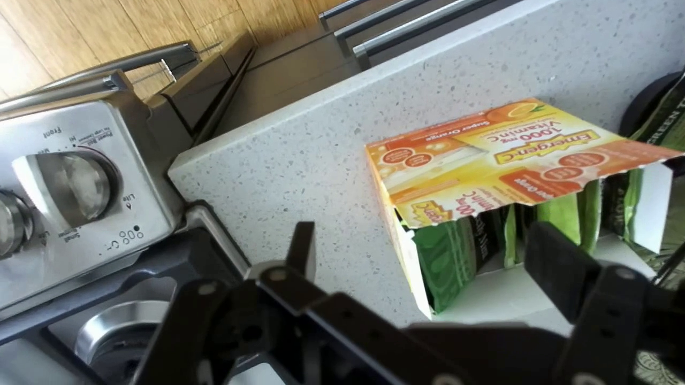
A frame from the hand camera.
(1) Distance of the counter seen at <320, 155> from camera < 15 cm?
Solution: no
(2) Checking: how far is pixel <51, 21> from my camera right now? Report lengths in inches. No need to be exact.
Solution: The depth is 41 in.
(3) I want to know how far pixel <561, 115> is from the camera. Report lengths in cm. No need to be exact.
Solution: Around 28 cm.
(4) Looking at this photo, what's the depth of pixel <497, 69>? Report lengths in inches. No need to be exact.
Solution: About 12 in from the camera.
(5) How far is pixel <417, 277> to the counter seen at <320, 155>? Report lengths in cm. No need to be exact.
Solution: Around 14 cm, point to point.
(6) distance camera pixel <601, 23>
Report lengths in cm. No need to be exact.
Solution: About 30 cm.
